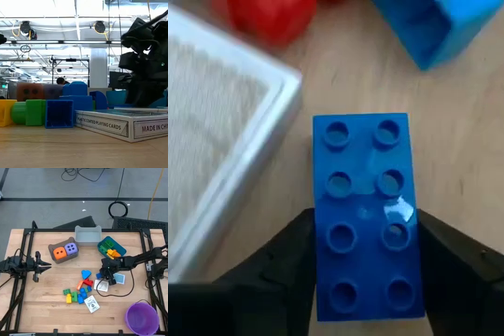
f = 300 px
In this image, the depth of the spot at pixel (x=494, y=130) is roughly 5.0 in.
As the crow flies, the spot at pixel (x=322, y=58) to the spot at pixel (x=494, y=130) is 3.1 in.
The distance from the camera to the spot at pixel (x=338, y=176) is 3.8 in.
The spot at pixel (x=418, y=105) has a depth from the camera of 4.9 in.
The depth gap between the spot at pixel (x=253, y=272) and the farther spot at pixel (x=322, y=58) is 2.5 in.
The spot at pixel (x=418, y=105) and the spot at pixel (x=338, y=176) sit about 2.0 in from each other.
